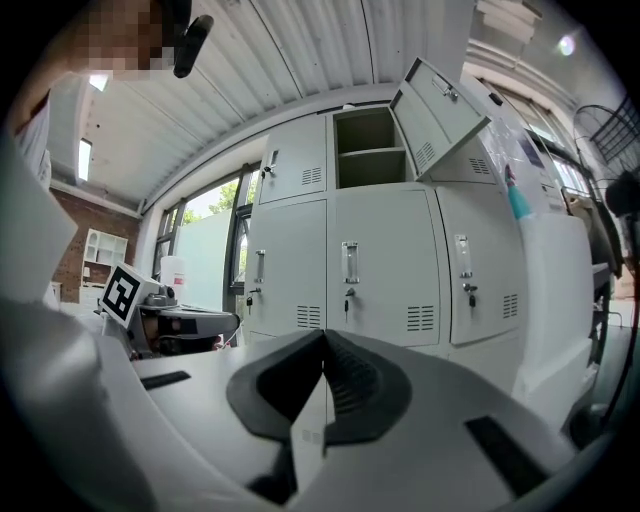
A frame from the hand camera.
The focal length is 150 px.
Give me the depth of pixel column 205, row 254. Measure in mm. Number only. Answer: 1610
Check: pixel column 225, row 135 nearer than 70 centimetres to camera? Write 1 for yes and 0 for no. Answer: 0
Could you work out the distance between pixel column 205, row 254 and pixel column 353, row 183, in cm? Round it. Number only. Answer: 191
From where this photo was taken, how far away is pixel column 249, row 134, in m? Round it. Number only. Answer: 1.30
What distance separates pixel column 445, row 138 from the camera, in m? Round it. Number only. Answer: 0.25
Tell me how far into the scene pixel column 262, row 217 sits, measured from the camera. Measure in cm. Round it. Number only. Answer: 50
